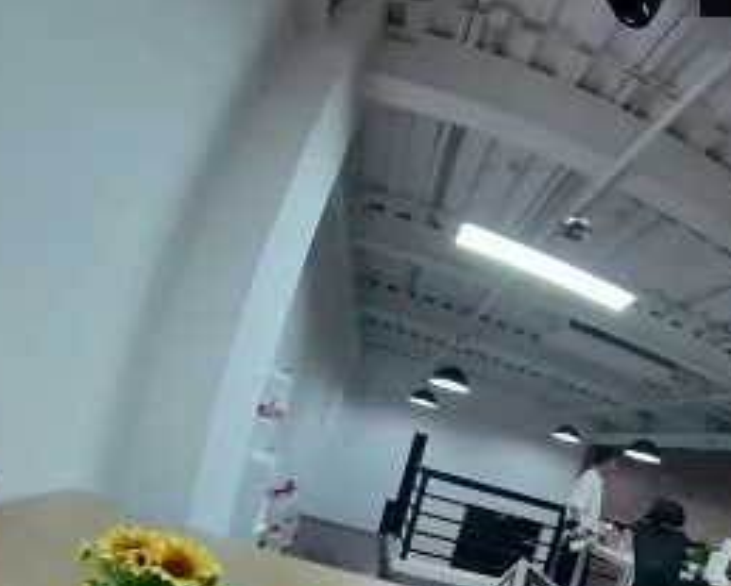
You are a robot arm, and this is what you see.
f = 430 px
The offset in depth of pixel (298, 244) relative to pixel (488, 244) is -1.29 metres.
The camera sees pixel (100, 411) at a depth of 1.13 metres.
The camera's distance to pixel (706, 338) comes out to 3.43 metres.
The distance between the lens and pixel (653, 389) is 4.18 metres.
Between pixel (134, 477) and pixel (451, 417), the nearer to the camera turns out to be pixel (134, 477).
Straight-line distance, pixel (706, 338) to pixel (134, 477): 4.60 metres.
